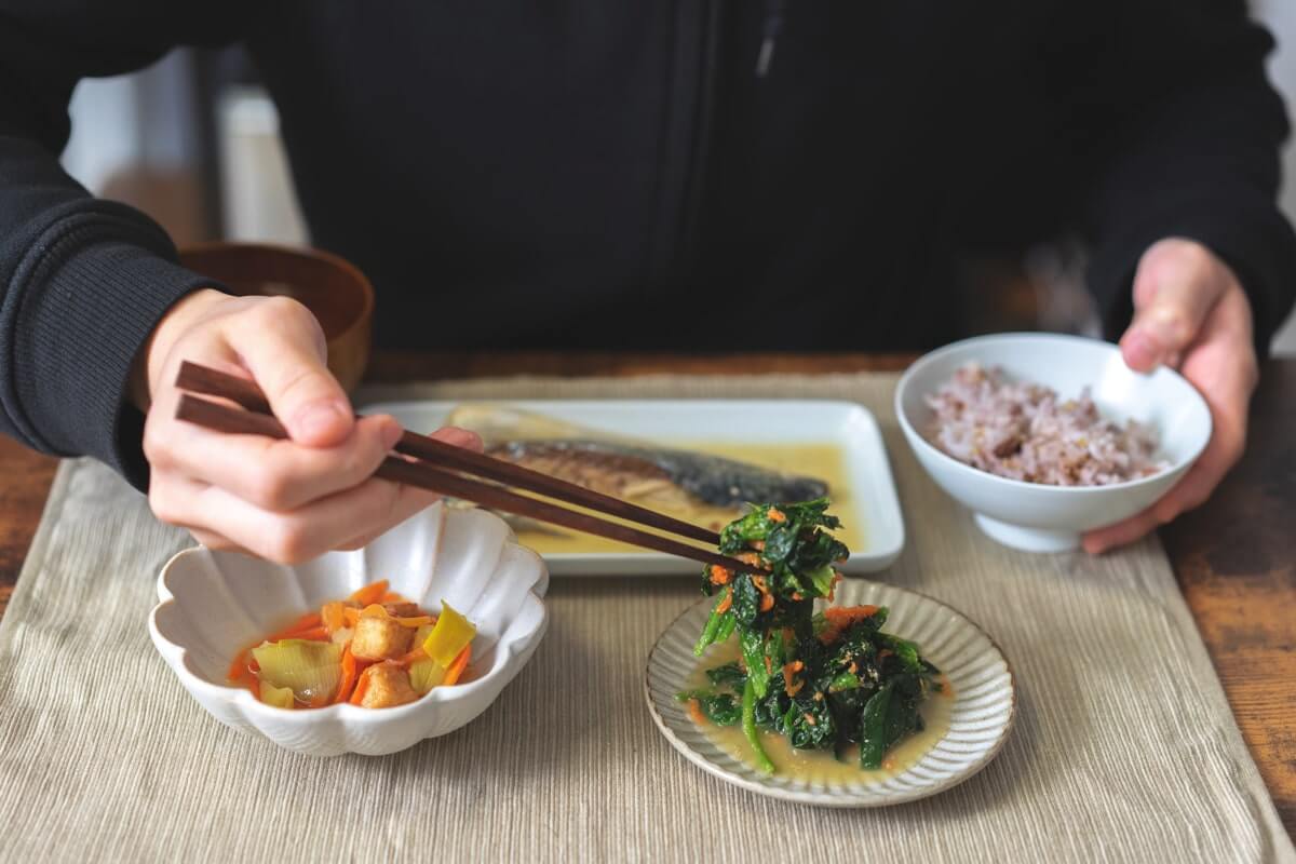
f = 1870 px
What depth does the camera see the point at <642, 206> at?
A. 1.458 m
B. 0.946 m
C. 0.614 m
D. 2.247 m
B. 0.946 m
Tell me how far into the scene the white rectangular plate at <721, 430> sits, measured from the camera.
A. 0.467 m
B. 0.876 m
B. 0.876 m
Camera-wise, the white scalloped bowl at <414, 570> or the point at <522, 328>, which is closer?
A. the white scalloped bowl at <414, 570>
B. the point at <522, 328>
A. the white scalloped bowl at <414, 570>
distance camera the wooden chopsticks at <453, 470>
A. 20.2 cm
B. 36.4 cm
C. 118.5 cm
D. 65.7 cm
D. 65.7 cm
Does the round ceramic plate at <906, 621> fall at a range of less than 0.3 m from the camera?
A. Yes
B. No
B. No
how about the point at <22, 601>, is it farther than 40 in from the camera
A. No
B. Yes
A. No
